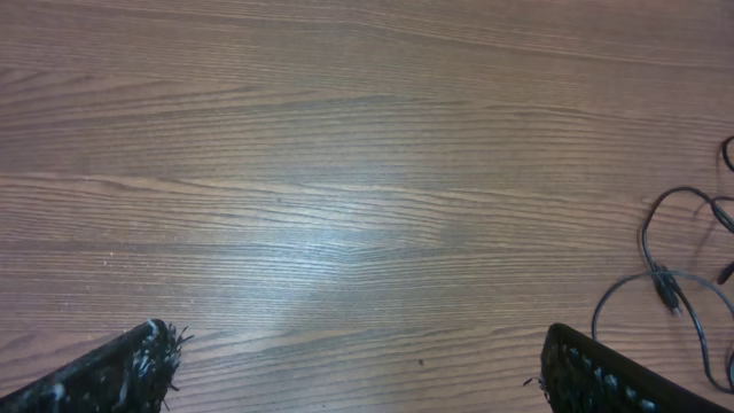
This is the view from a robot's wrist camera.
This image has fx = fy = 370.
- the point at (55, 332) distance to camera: 36.7 centimeters
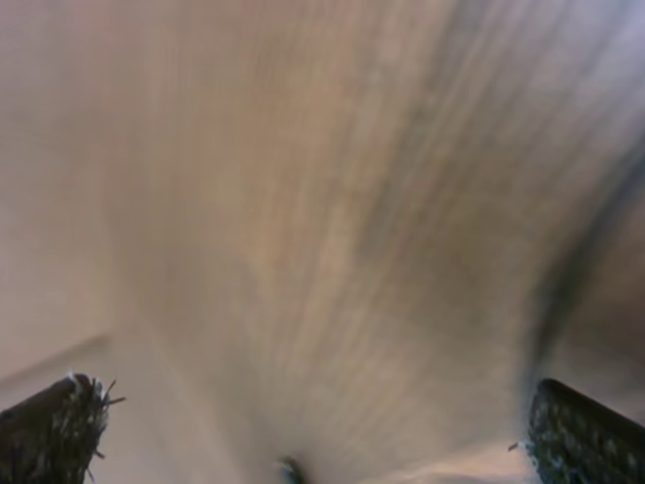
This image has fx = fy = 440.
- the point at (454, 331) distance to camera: 13.4 centimeters
